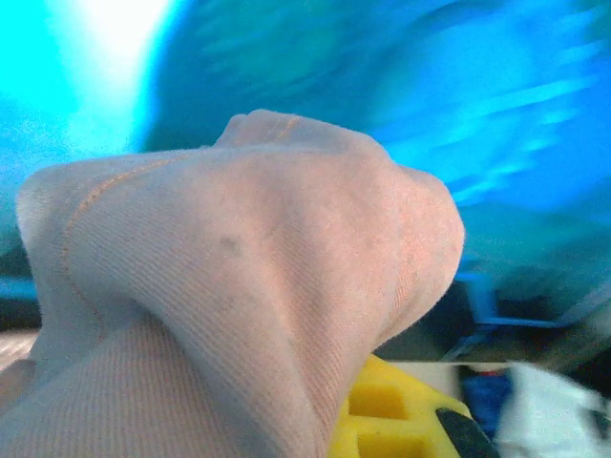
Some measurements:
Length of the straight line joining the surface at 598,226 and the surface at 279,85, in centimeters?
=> 54.5 centimeters
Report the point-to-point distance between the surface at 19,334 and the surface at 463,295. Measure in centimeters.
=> 66.0 centimeters
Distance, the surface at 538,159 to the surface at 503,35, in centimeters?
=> 18.0 centimeters
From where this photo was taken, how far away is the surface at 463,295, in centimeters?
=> 63.5 centimeters
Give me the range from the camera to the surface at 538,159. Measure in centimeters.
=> 46.3 centimeters
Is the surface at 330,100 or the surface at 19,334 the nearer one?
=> The surface at 330,100
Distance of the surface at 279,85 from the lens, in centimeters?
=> 34.7 centimeters
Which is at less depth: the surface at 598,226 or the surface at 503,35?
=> The surface at 503,35
